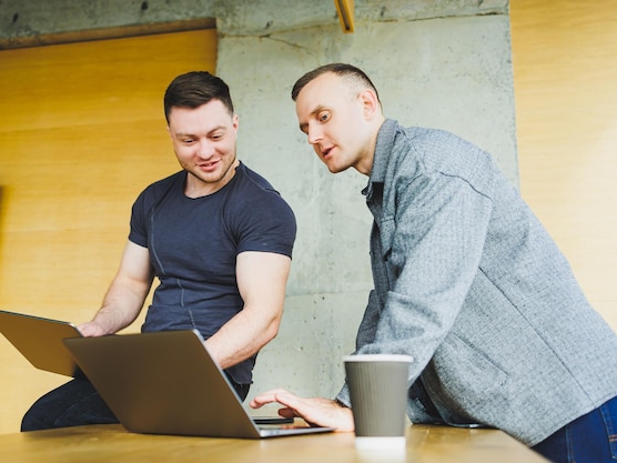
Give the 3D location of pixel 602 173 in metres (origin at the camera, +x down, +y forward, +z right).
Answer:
(-0.22, 2.56, 1.10)

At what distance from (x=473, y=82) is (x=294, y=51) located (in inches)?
28.6

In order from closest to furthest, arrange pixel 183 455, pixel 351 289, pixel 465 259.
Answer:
pixel 183 455 → pixel 465 259 → pixel 351 289

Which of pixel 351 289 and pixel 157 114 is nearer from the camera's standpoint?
pixel 351 289

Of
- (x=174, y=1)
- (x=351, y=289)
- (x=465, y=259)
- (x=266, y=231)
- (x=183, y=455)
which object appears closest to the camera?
(x=183, y=455)

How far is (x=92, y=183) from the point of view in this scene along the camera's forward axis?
123 inches

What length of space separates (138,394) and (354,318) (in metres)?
1.55

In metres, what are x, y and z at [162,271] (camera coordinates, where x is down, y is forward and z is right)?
(0.11, 1.82, -0.40)

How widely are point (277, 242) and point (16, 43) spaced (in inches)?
91.0

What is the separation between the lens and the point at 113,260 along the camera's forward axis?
118 inches

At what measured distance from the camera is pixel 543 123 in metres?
2.65

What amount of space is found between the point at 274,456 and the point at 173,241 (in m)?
1.14

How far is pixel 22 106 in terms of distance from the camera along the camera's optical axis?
3.31 m

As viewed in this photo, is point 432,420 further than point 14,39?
No

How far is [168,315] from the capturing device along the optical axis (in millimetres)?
1739

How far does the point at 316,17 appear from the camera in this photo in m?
2.77

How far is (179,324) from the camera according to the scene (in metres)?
1.72

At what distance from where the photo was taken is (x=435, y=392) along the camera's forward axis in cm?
117

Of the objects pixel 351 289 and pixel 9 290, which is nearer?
pixel 351 289

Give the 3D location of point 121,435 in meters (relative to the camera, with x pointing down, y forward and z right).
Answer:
(0.31, 1.02, -0.29)

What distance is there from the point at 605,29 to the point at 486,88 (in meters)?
0.56

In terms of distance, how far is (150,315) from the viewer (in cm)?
178

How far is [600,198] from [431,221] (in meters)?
1.69
